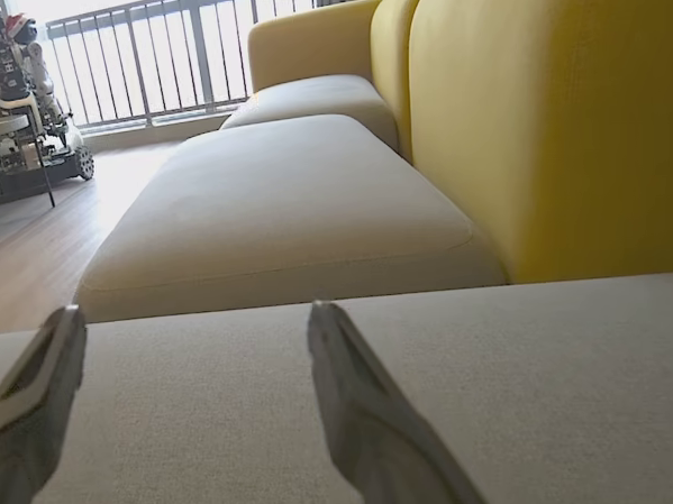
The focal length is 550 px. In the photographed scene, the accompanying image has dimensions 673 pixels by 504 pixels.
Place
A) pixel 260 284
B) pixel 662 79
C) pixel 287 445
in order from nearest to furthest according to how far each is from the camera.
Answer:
pixel 287 445
pixel 662 79
pixel 260 284

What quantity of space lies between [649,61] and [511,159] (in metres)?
0.184

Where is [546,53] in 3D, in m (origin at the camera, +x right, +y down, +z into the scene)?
(0.196, -0.192, 0.589)

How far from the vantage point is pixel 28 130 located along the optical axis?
92.33 inches

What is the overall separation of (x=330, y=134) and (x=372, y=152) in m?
0.210

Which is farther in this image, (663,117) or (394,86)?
(394,86)

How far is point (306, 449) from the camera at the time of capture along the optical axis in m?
0.326

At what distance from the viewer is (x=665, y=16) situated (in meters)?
0.522

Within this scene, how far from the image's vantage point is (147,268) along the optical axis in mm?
703

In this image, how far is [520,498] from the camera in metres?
0.294

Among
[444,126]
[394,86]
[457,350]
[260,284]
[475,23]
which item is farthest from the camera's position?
[394,86]

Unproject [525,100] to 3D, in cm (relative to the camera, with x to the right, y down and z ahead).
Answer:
(19.2, -16.1, 64.4)

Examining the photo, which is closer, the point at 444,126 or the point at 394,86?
the point at 444,126

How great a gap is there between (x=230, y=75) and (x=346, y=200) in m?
2.567

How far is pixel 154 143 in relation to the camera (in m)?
3.160

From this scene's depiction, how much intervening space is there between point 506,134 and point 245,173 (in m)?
0.477

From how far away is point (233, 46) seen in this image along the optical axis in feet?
10.104

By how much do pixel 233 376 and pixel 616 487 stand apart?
222mm

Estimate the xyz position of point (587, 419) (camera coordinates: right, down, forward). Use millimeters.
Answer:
(130, 89, 344)

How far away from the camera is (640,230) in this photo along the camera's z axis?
0.594 metres

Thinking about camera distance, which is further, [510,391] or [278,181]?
[278,181]

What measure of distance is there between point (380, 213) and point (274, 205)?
16.0 centimetres

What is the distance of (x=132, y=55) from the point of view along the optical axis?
3.061m
